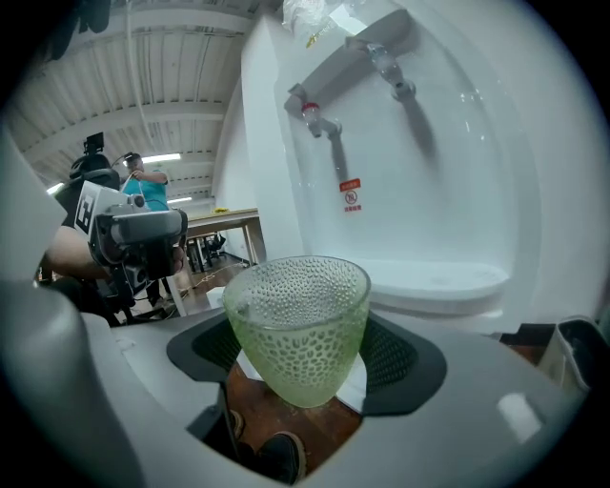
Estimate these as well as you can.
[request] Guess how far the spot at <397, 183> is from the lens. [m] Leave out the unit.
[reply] 0.144
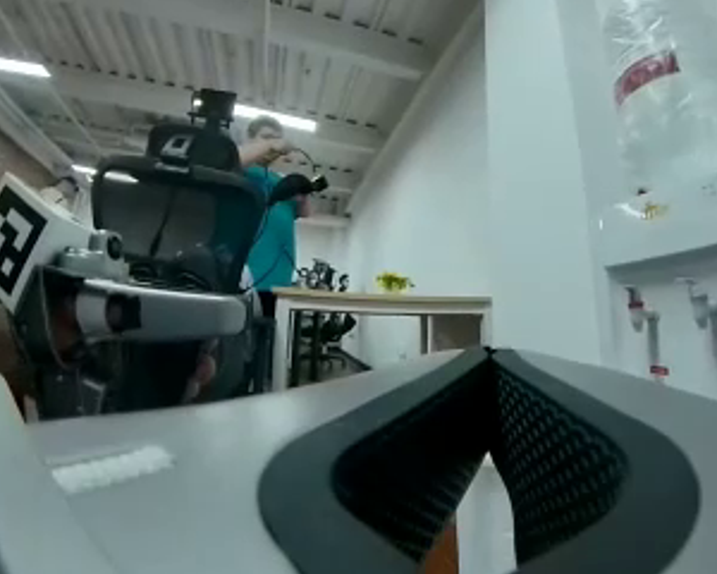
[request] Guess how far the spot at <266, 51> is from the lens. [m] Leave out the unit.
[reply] 2.616
